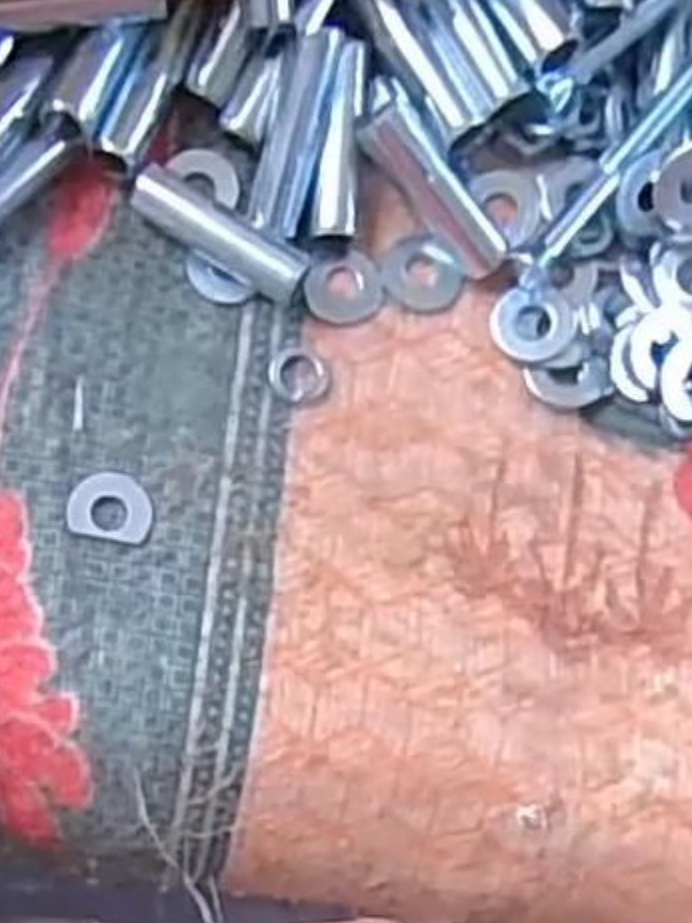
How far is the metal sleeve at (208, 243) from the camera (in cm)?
26.6
